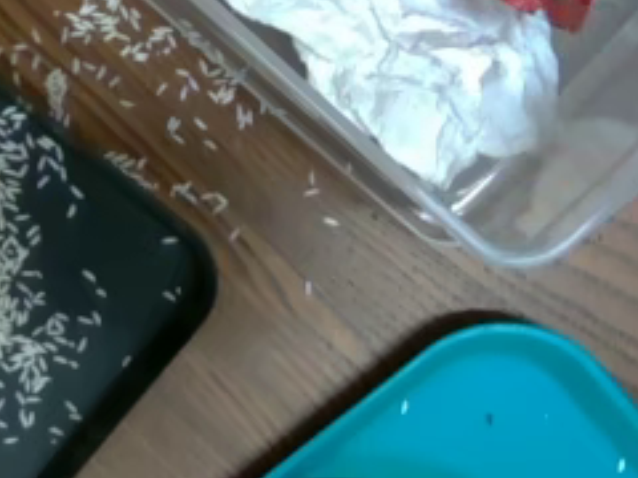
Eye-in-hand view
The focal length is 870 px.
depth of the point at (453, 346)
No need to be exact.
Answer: about 365 millimetres
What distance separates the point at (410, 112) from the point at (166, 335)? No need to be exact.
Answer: about 135 millimetres
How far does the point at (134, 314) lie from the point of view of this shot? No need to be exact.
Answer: about 360 millimetres
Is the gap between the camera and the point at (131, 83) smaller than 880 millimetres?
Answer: yes
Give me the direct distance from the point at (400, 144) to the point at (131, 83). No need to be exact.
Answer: about 115 millimetres
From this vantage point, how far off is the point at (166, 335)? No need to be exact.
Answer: about 361 millimetres
